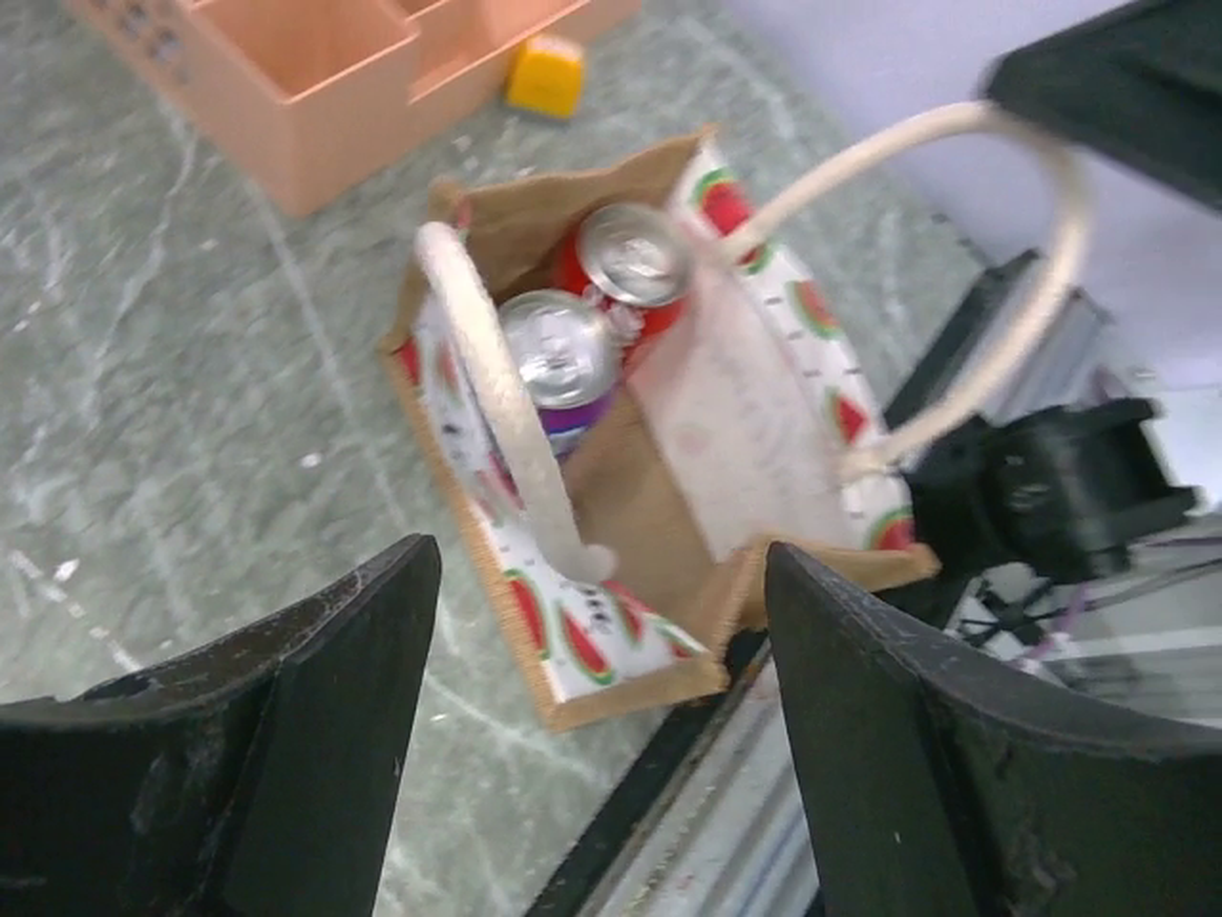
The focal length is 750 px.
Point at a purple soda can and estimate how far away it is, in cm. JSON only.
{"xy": [562, 339], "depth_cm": 30.9}
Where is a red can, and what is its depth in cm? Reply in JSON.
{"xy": [625, 258], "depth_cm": 33.4}
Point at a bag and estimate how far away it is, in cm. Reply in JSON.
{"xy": [745, 440], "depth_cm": 38.1}
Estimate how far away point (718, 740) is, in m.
0.40
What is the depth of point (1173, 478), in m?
0.35
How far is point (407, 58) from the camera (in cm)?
38.0
